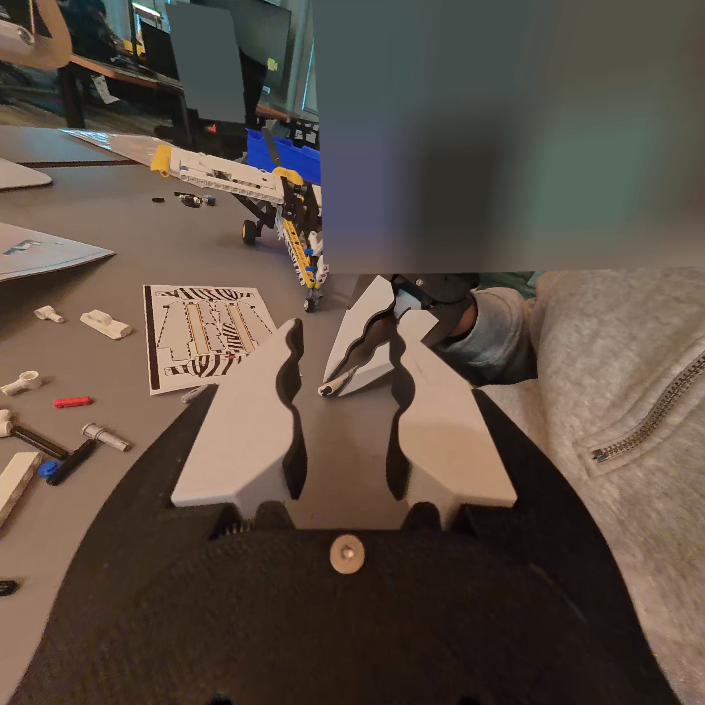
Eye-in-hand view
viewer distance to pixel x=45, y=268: 22.7 cm
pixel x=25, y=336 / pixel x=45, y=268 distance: 6.4 cm
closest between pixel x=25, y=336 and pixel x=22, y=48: pixel x=25, y=336
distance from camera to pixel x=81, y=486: 14.4 cm
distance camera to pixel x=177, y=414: 18.8 cm
